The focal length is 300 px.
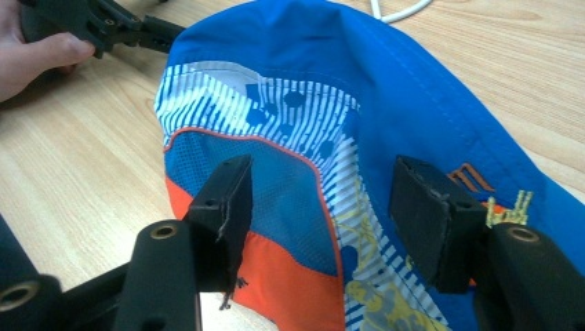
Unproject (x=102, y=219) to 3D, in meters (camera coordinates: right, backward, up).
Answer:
(-0.124, -0.195, -0.036)

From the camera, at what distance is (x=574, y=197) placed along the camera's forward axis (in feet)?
0.507

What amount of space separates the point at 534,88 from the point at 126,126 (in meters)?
0.290

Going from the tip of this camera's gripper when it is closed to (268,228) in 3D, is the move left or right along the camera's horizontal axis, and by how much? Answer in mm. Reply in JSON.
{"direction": "left", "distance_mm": 21}

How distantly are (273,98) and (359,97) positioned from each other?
49mm

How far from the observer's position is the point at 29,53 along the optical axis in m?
0.221

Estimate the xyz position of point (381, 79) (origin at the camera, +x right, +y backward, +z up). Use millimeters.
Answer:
(34, -113, 32)

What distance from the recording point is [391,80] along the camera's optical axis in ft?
0.362

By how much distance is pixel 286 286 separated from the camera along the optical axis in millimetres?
140

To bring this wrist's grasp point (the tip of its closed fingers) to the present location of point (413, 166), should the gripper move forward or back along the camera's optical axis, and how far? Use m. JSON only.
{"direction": "back", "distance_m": 0.025}

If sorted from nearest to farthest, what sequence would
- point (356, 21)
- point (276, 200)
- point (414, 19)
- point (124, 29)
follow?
point (356, 21) < point (276, 200) < point (124, 29) < point (414, 19)

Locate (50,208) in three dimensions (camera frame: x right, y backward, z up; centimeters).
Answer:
(-16.7, -20.5, -3.0)

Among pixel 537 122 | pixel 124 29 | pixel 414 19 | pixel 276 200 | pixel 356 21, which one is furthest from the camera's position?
pixel 414 19

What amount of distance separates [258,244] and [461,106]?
0.111m

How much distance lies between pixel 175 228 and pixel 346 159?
0.087 metres

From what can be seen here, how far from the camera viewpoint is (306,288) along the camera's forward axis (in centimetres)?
13.2

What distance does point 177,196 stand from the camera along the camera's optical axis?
6.13 inches

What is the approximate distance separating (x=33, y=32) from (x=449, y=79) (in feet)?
0.955

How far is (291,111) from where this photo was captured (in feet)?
0.535

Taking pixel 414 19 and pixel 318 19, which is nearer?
pixel 318 19

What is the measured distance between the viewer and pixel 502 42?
21.6 cm

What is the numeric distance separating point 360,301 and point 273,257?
0.048m

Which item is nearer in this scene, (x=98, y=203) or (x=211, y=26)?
(x=211, y=26)

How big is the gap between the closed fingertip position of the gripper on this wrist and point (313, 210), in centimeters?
3.4

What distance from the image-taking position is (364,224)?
0.408 feet

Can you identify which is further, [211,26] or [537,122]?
[537,122]

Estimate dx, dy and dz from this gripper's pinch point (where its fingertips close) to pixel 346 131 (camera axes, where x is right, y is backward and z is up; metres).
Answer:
(0.017, -0.030, 0.022)
